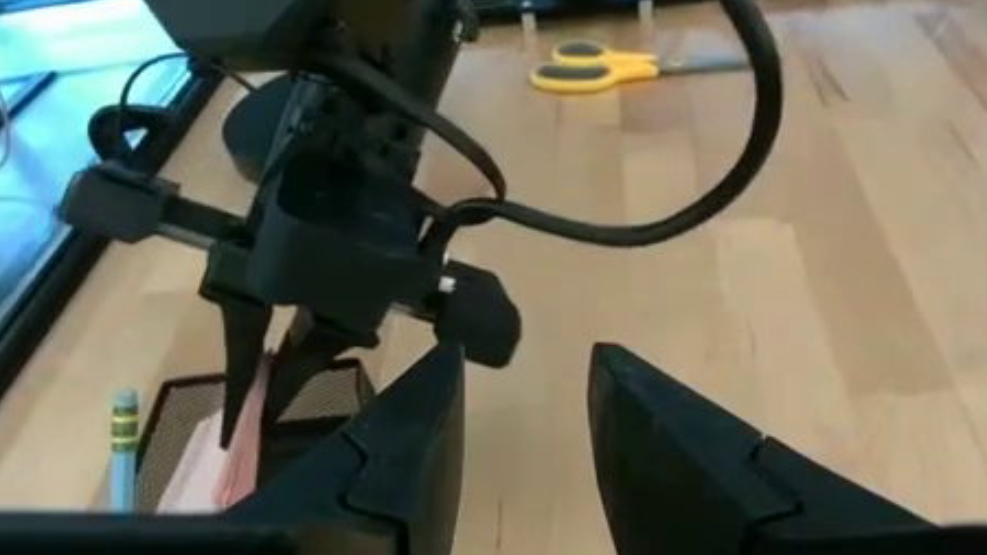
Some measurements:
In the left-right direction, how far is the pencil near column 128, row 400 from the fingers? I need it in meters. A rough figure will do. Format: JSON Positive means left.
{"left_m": 0.12}
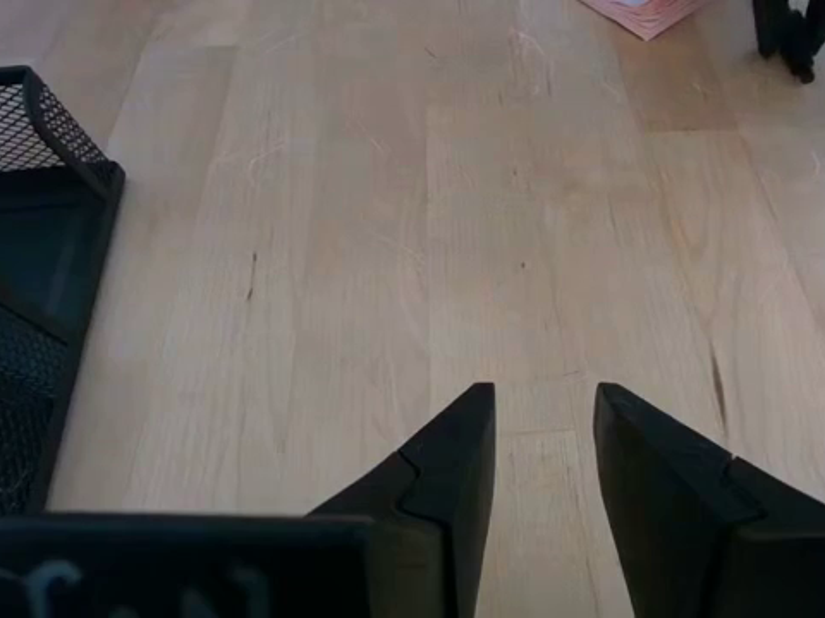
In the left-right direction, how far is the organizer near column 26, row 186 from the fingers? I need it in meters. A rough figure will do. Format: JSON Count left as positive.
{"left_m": 0.20}
